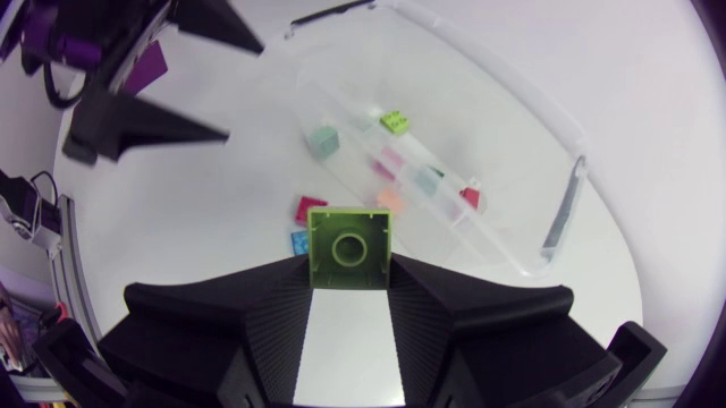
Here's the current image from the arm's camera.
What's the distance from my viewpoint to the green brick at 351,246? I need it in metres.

It's roughly 0.102 metres from the lens.

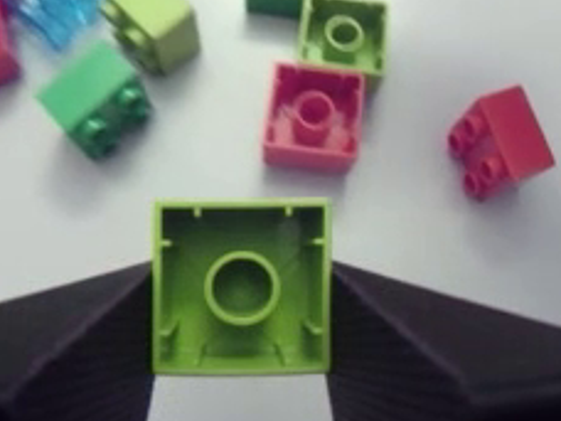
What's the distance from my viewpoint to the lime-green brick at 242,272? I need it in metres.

It's roughly 0.104 metres from the lens.

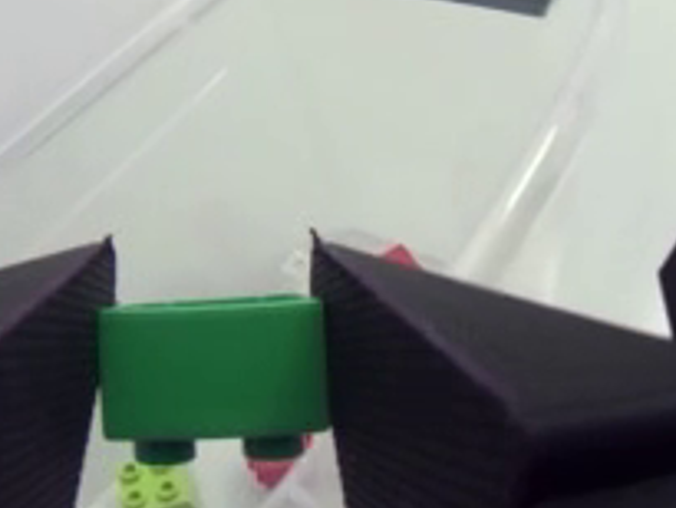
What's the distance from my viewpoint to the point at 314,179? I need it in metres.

It's roughly 0.412 metres from the lens.

